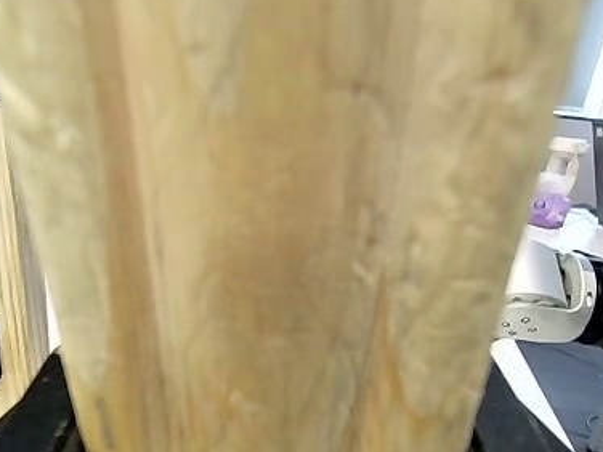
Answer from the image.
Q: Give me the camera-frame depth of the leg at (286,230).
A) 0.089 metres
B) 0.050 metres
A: B
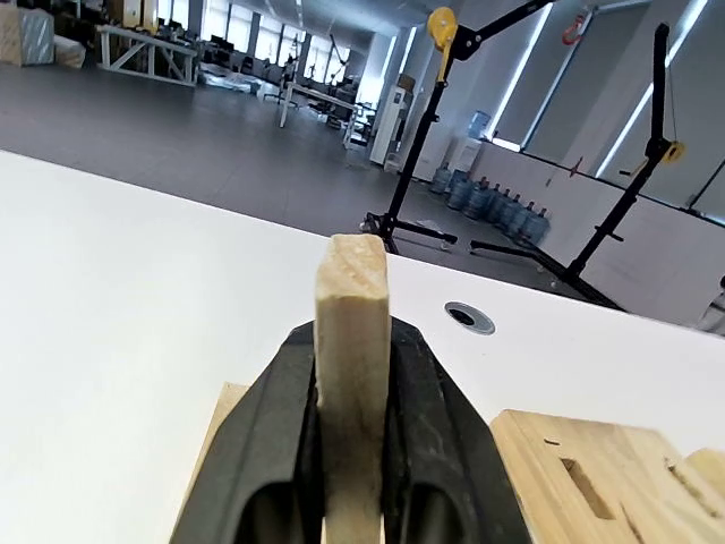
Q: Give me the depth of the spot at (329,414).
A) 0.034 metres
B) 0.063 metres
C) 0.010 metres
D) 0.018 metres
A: B
